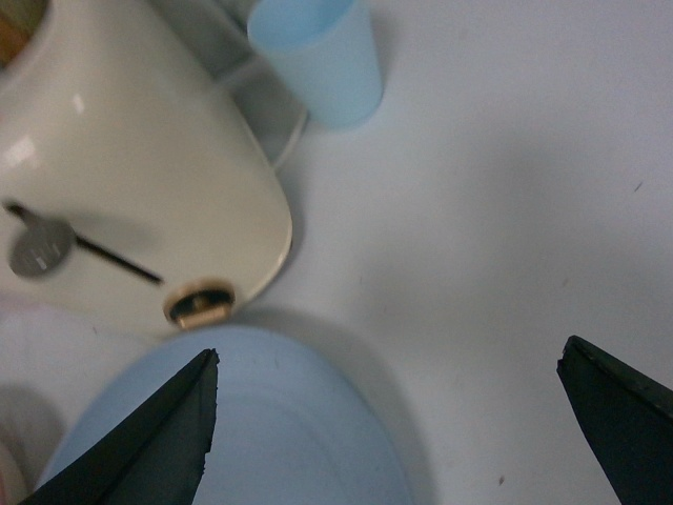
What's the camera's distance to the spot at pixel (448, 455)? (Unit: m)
about 0.203 m
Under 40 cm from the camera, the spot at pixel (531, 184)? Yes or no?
yes
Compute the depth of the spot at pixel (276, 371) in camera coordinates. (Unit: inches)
about 9.4 in
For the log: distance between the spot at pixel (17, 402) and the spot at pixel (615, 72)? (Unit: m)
about 0.478 m
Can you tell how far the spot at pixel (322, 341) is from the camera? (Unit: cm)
about 24.9 cm
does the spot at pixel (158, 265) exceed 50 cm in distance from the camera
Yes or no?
no
